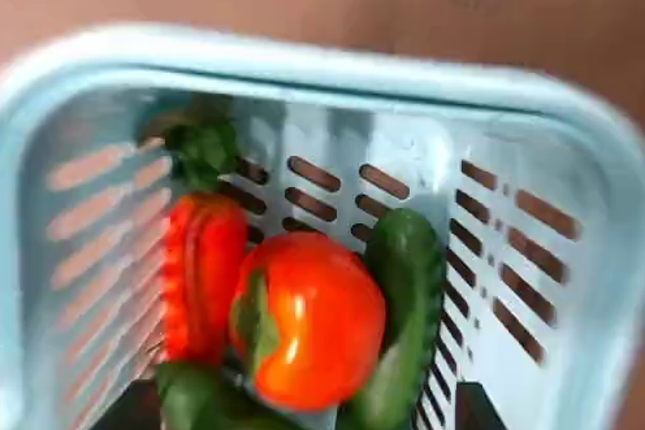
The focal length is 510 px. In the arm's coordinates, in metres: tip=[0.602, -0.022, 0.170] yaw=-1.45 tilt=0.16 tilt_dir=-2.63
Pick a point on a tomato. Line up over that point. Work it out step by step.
Tomato: at (308, 308)
Spot straight below the gripper: (309, 285)
Error right in the picture ~ -0.001 m
Error up in the picture ~ -0.009 m
Picture right, in the arm's axes = (cos(yaw), sin(yaw)) = (cos(-1.45), sin(-1.45)) = (0.121, -0.993)
Picture up, in the arm's axes = (-sin(yaw), cos(yaw)) = (0.993, 0.121)
Move = error right * picture right + error up * picture up = -0.001 * (0.121, -0.993) + (-0.009) * (0.993, 0.121) = (-0.009, 0.000) m
New position = tip + move = (0.602, -0.022) + (-0.009, 0.000) = (0.593, -0.022) m
Distance to move = sqrt((-0.009)**2 + 0.000**2) = 0.009 m
Lined up to begin with (within 0.02 m)? 0.009 < 0.02, so yes
